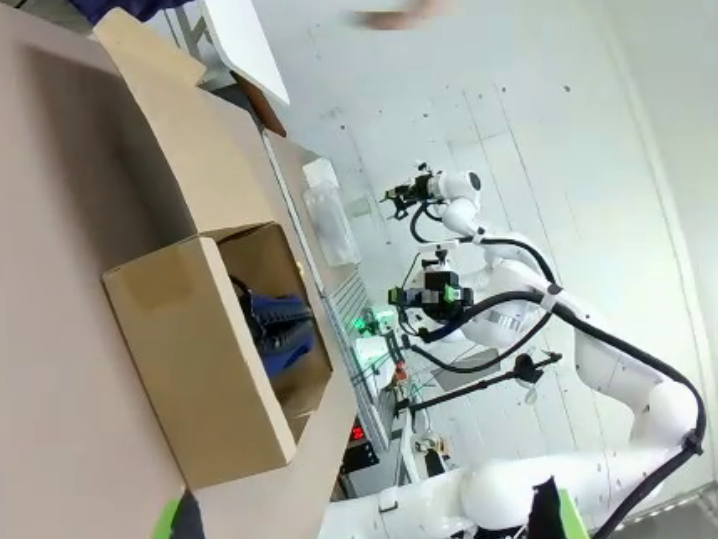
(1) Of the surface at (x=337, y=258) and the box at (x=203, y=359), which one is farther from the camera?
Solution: The surface at (x=337, y=258) is deeper.
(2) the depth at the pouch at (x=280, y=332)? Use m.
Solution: 0.482 m, roughly.
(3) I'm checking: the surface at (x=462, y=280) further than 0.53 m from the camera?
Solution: Yep
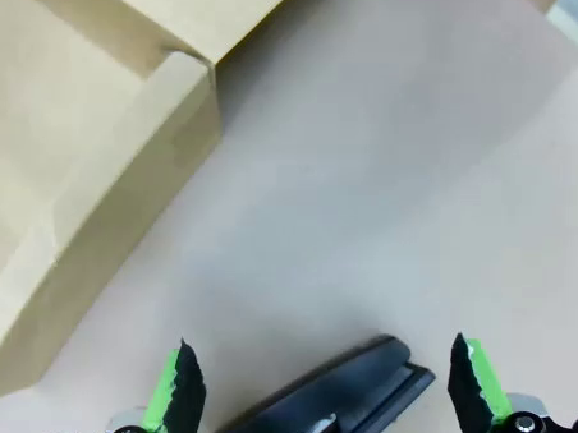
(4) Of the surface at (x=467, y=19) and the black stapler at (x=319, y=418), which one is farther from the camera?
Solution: The surface at (x=467, y=19) is deeper.
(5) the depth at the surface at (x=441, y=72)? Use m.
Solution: 0.283 m, roughly.
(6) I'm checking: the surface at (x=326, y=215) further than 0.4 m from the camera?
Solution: Nope
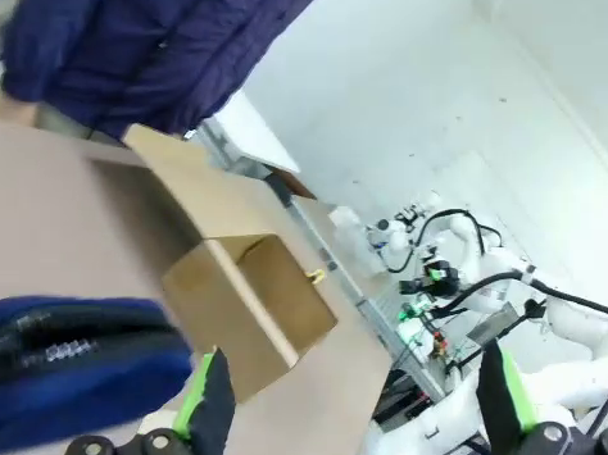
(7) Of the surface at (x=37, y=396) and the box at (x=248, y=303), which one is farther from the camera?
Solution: The box at (x=248, y=303) is deeper.
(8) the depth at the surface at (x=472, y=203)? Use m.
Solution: 3.367 m, roughly.
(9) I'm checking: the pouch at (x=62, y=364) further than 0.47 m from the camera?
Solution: Nope
